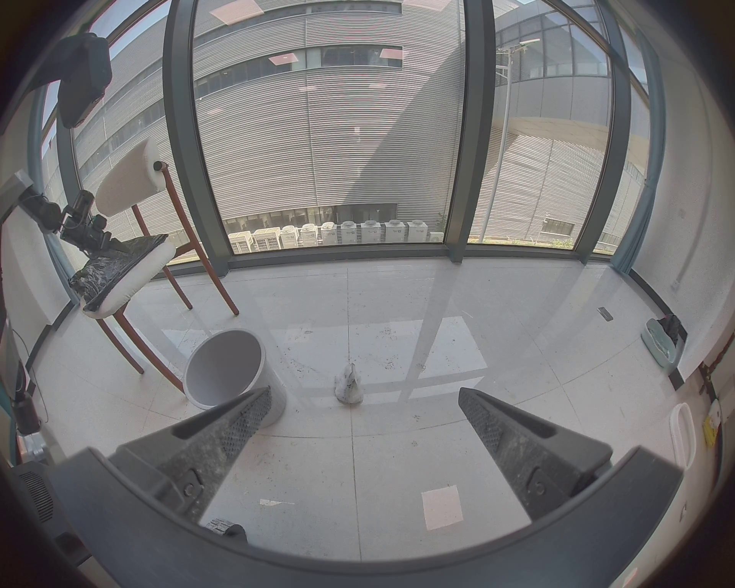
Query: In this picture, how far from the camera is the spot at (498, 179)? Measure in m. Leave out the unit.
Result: 0.970
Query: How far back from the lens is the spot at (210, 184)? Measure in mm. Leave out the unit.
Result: 860
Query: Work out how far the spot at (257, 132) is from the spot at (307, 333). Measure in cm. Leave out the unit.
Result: 102.0
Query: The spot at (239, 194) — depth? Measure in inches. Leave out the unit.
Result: 36.9
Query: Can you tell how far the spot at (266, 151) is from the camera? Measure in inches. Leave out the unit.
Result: 32.1
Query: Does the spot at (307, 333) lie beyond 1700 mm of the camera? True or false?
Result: false
